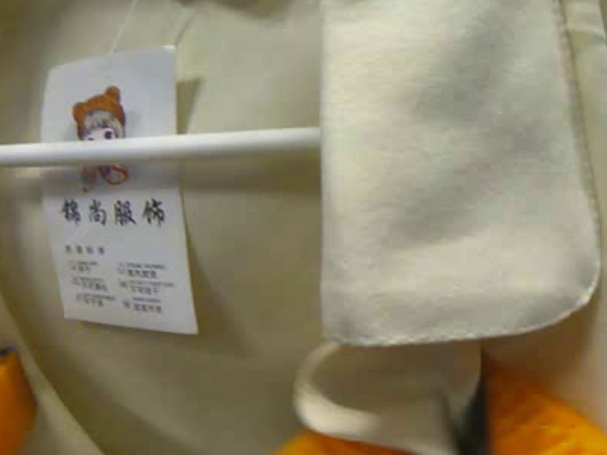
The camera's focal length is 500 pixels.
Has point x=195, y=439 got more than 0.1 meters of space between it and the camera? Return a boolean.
True
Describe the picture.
A close-up of beige fabric with a white printed tag showing a cartoon figure, a thin white rod crossing in front, and orange gripper parts at the bottom.
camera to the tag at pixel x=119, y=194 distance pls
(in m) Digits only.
0.156
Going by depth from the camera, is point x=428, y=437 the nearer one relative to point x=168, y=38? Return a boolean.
True
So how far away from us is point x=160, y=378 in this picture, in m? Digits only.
0.161
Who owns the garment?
Can't tell from the photo.
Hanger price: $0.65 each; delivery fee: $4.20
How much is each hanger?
$0.65
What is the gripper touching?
It seems to be touching pale fabric at the bottom of the view, but a firm grip isn't clear.
